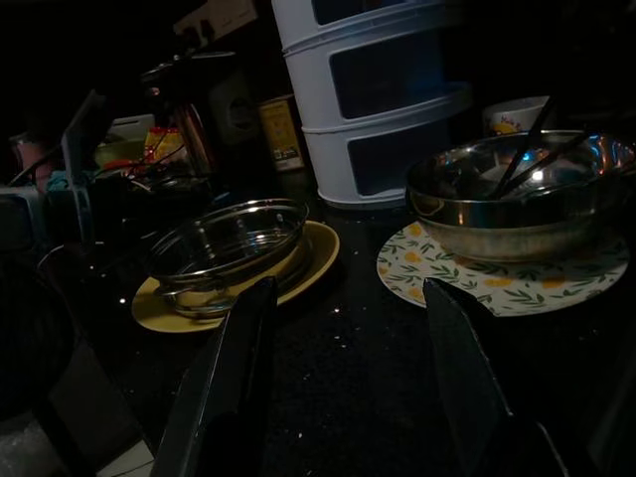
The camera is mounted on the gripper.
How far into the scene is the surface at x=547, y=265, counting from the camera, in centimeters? roughly 29.0 centimeters
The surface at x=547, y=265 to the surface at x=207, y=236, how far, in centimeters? roughly 33.2 centimeters
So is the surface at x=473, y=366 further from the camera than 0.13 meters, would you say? nope
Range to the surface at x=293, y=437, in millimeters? roughly 223 millimeters
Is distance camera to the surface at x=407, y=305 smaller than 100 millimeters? nope
